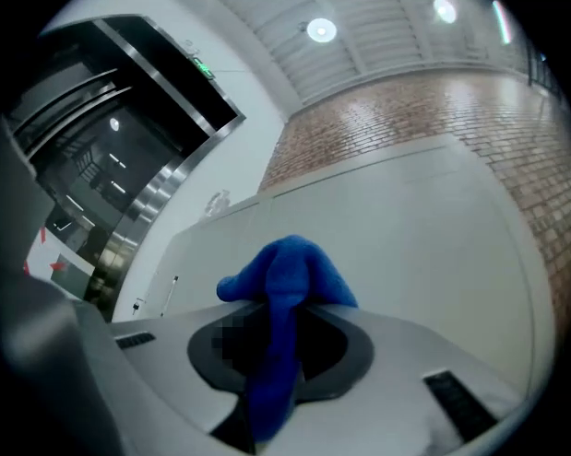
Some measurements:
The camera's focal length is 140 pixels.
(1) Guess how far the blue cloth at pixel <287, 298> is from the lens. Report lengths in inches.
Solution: Looks like 3.5 in.
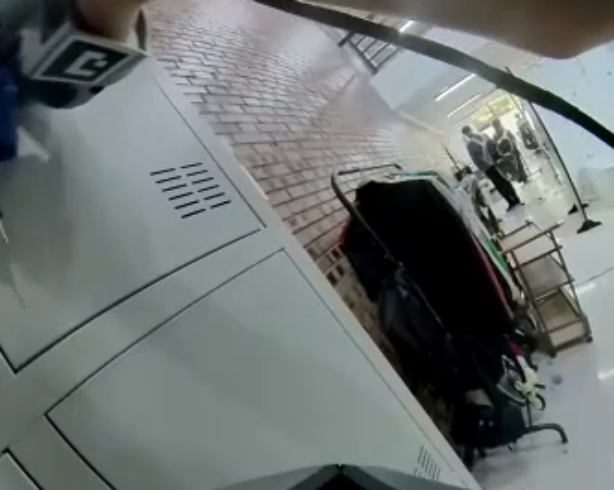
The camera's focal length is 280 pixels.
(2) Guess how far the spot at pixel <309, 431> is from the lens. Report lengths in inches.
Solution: Looks like 8.4 in.
